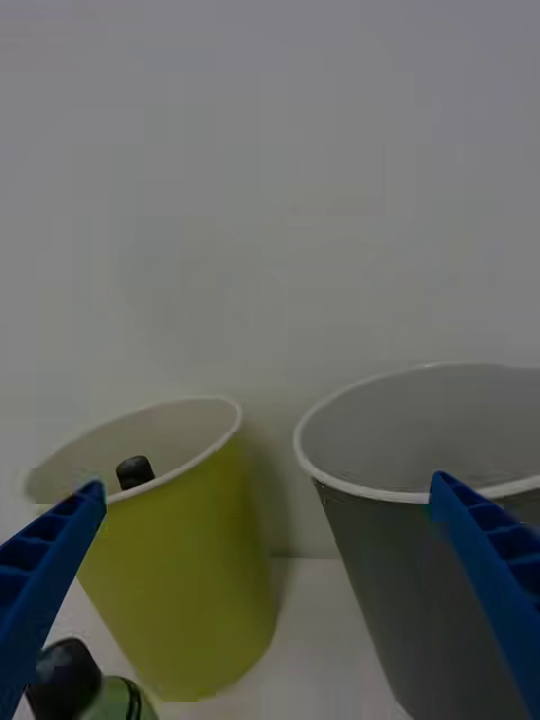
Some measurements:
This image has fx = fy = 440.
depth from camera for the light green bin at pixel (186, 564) around 13.8 in
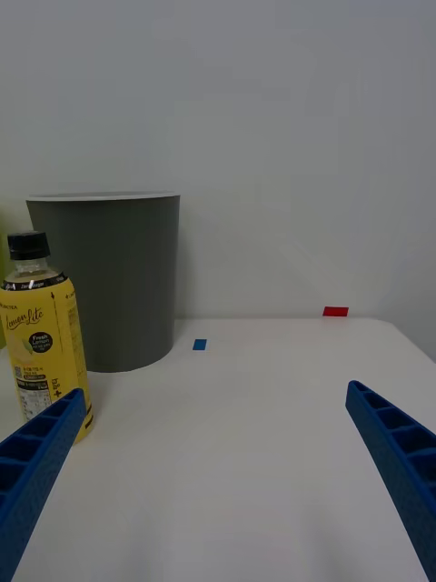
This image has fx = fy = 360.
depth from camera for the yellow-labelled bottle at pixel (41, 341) around 12.0 in
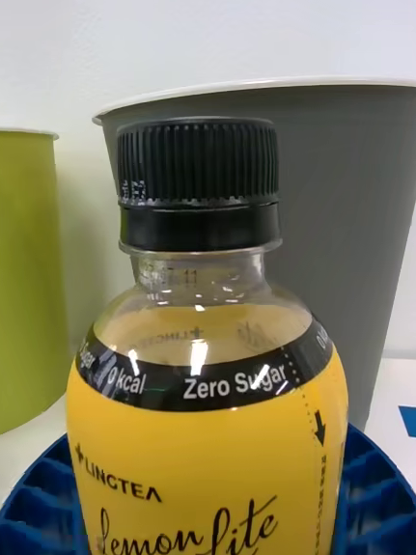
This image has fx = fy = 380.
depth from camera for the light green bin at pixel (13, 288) around 11.2 in
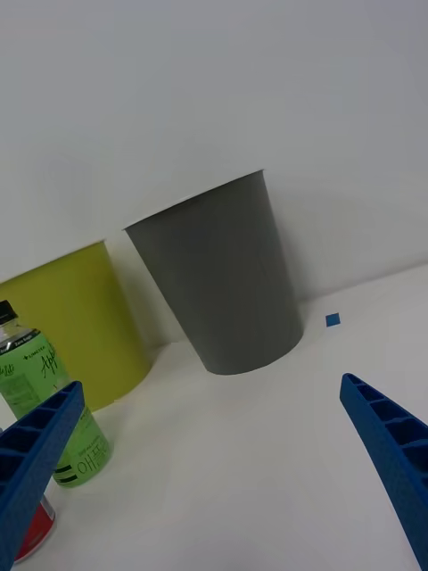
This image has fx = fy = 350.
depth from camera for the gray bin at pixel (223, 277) around 16.2 in
